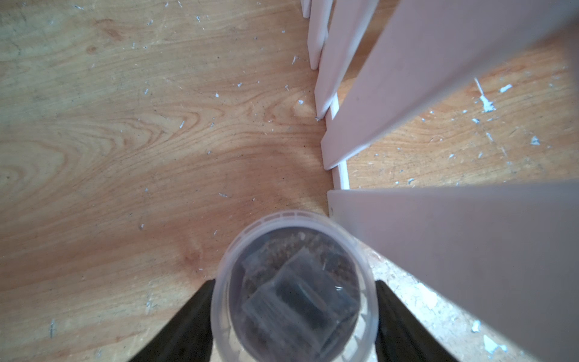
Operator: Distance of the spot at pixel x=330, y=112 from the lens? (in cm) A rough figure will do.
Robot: approximately 14cm
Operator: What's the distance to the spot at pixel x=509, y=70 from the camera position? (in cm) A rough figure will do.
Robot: approximately 16cm
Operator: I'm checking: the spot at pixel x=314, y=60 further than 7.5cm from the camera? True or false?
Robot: true
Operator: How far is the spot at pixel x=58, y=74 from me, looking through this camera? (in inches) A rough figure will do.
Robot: approximately 6in
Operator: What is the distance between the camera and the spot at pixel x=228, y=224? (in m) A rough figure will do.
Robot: approximately 0.15m
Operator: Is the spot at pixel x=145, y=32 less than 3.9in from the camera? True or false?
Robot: false
